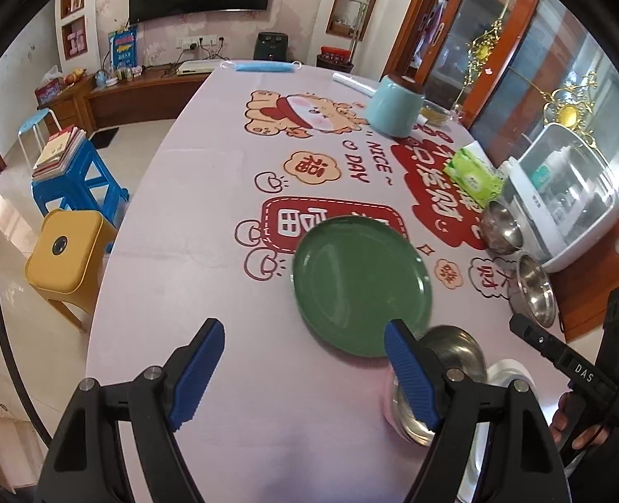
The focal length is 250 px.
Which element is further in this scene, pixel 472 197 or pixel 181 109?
pixel 181 109

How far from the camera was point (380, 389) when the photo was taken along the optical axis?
234 millimetres

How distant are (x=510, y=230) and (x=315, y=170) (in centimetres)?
39.8

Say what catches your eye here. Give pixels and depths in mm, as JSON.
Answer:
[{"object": "table", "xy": [188, 208], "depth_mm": 300}, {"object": "green plate", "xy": [361, 284], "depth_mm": 290}]

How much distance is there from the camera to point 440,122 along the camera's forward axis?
618mm

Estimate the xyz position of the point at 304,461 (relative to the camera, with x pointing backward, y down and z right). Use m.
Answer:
(-0.180, 0.201, -0.002)

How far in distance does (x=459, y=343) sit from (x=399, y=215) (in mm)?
220

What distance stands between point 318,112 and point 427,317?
1.503 feet

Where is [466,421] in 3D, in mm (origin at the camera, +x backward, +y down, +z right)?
(-50, 49, 46)

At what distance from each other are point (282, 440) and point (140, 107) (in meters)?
2.109

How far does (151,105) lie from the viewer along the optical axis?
135.3cm

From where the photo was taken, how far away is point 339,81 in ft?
2.074

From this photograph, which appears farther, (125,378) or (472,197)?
(472,197)

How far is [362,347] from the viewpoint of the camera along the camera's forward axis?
244 millimetres

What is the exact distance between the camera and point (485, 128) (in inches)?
26.22

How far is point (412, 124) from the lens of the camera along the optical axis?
0.483 meters

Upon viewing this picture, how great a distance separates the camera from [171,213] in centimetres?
29.0

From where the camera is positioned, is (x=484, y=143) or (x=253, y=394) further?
(x=484, y=143)
